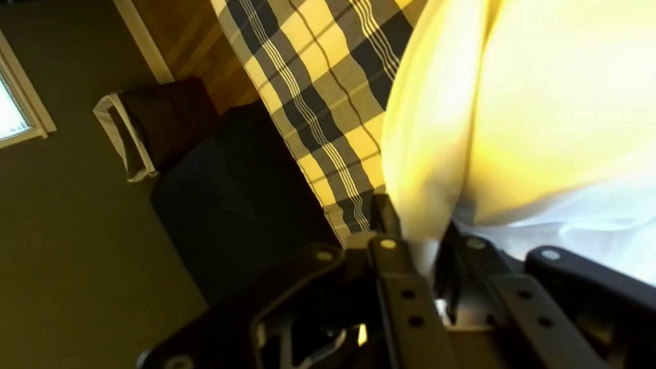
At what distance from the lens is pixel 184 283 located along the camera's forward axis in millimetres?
2551

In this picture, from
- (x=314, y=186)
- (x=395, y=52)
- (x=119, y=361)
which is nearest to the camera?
(x=395, y=52)

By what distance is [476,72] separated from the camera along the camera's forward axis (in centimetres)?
13.5

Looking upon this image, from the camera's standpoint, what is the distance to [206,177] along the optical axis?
1981 mm

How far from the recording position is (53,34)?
2.440 metres

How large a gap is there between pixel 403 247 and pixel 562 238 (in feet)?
0.203

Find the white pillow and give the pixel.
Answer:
(587, 84)

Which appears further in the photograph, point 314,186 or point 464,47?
point 314,186

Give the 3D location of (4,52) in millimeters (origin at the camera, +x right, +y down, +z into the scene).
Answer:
(-1661, -679, 2276)

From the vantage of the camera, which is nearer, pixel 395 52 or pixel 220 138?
pixel 395 52

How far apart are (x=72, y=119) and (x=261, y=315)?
2725 mm

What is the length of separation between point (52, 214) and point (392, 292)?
2575 mm

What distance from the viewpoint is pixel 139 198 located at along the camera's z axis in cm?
252.9

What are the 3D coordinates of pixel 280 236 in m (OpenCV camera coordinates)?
(-0.194, 0.212, 1.855)

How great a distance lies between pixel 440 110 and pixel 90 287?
2520 mm

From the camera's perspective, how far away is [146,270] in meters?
2.445

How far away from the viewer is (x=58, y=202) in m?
2.282

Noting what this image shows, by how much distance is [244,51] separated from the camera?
124.9cm
